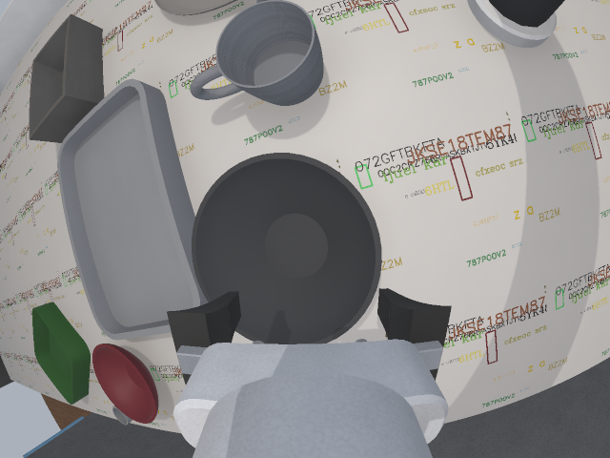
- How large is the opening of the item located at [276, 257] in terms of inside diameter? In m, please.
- 0.13 metres
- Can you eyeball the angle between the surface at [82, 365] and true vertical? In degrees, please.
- 0°
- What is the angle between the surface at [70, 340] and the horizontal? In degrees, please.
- 90°
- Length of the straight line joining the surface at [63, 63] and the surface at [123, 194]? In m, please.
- 0.29 metres
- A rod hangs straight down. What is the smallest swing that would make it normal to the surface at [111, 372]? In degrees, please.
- 44°
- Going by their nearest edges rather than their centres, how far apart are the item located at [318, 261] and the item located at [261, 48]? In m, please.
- 0.04 metres
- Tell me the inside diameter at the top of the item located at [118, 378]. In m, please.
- 0.11 metres
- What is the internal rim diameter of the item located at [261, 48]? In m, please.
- 0.07 metres
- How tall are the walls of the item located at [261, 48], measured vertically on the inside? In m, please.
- 0.06 metres
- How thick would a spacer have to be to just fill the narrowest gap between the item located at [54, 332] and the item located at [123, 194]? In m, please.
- 0.12 metres
